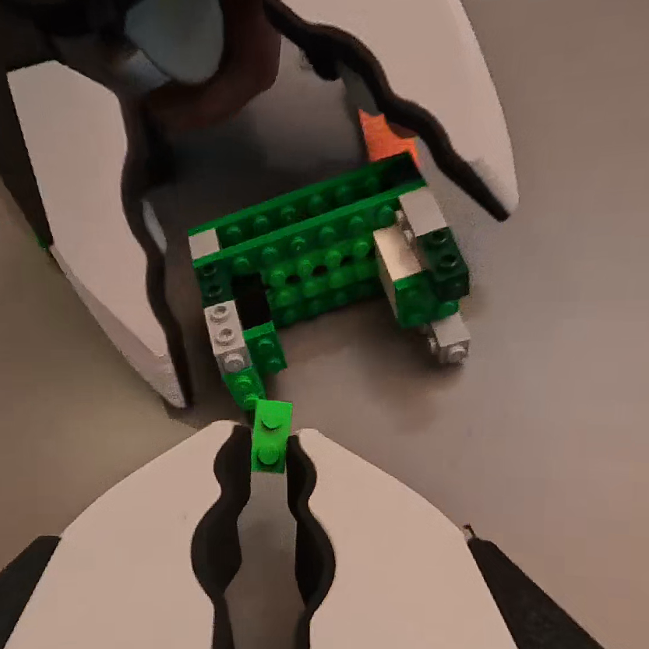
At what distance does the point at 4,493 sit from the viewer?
17.8 cm

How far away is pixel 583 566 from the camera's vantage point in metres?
0.142

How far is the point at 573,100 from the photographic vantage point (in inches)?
9.46

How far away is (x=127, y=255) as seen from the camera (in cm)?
17.1

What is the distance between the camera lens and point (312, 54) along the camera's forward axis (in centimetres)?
19.0

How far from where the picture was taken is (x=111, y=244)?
0.171m

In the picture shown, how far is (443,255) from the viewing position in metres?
0.163

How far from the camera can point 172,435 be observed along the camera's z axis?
7.18 inches
